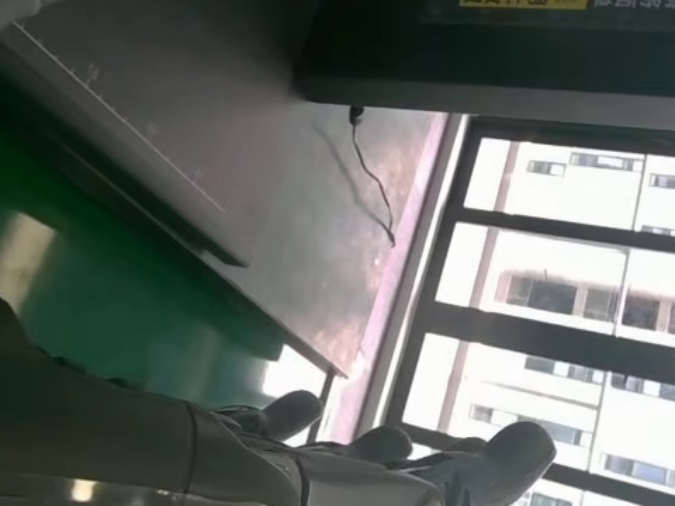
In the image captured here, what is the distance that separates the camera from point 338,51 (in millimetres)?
478

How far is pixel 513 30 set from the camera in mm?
435

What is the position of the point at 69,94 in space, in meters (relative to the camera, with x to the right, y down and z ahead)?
(-0.127, -0.075, 0.304)

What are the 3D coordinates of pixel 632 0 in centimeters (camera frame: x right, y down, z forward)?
(20.5, -17.6, 41.3)

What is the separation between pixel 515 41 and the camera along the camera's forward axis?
43.1cm

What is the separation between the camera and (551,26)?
42.6 centimetres

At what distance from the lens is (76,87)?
30.5 cm

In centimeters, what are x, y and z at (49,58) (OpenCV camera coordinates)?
(-12.9, -8.8, 28.9)

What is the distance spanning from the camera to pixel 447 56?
44.4cm

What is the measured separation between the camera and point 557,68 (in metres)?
0.41

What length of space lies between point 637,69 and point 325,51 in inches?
9.01

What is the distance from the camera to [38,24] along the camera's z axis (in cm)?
28.2

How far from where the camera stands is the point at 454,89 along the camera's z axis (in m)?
0.44
